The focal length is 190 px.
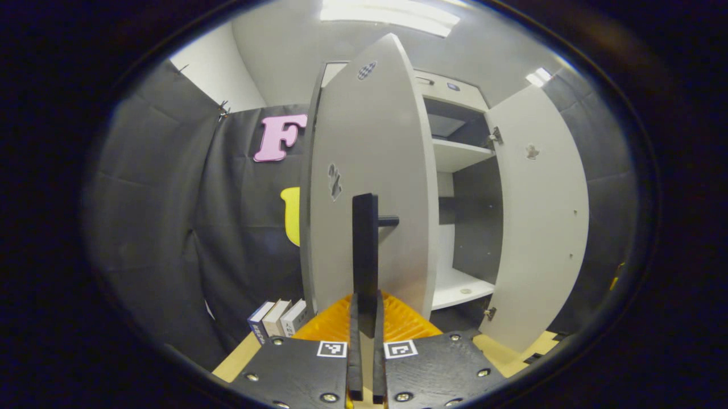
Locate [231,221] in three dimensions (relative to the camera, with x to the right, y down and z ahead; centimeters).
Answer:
(-53.1, 6.5, 59.1)

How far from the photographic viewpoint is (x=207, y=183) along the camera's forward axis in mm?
578

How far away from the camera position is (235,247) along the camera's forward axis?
58.6 cm

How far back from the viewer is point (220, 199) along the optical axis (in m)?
0.591

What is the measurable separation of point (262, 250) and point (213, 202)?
0.329 m

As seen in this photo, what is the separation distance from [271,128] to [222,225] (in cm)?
51.4

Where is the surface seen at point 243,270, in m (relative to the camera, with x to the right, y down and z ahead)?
(-0.495, 0.295, 0.590)

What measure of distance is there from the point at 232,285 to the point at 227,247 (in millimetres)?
200

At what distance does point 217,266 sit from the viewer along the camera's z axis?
55.8cm

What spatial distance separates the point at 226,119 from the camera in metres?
0.598

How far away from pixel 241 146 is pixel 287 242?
1.720 ft

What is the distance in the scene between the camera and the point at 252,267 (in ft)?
1.974

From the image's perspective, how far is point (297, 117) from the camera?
2.219 feet

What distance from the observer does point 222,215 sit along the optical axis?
1.917 ft

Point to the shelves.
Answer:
(458, 156)
